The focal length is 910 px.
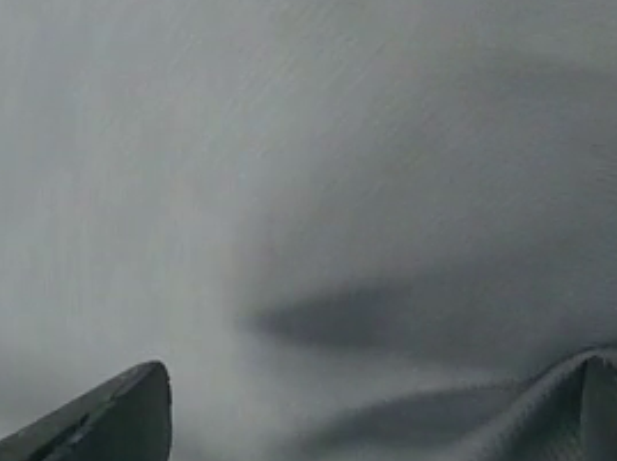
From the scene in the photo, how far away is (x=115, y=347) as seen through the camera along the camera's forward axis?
0.182 m

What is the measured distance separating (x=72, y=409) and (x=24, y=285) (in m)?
0.069

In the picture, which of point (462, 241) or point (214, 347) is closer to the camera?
point (462, 241)

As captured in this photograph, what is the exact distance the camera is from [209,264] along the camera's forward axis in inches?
6.47

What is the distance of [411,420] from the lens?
0.512 feet

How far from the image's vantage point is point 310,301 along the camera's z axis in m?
0.157

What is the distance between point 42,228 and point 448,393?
0.084 meters

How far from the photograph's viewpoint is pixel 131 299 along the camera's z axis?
0.577 ft

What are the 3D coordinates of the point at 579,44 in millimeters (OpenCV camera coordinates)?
(38, -26, 124)

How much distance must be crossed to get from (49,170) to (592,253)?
0.327ft

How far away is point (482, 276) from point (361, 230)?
0.84 inches

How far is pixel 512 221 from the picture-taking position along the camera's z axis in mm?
137

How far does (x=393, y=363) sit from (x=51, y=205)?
7.2 centimetres

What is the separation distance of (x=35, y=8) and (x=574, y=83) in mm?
92

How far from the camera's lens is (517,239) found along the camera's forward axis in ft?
0.450

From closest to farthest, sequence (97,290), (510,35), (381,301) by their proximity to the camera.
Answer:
(510,35)
(381,301)
(97,290)

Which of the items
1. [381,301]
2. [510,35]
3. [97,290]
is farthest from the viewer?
[97,290]

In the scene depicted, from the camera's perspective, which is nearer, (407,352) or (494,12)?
(494,12)

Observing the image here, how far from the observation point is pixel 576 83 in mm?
126

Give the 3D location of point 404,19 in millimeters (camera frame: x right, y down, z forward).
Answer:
(14, -31, 135)

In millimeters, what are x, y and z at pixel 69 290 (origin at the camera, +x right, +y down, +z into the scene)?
(-46, 12, 182)

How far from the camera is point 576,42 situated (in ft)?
0.408

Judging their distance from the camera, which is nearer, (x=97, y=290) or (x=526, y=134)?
(x=526, y=134)
